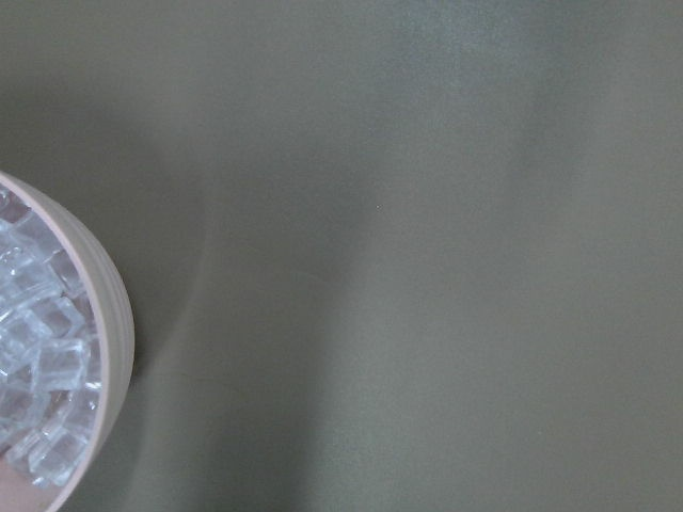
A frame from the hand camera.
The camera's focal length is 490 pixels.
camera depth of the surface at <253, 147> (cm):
31
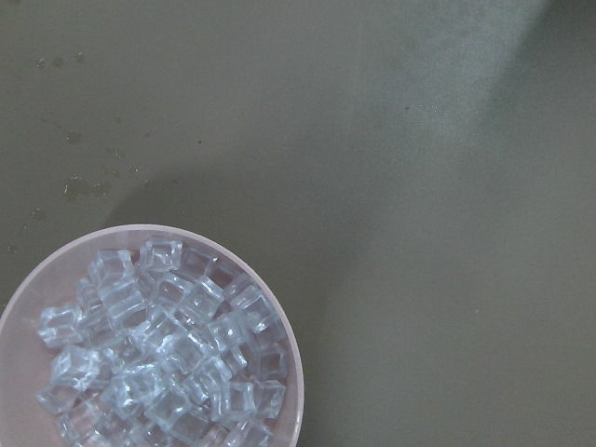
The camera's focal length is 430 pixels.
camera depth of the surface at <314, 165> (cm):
36
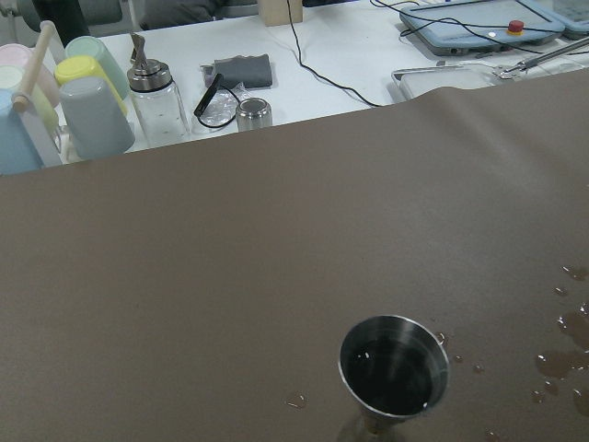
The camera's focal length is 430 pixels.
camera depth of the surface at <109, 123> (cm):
52
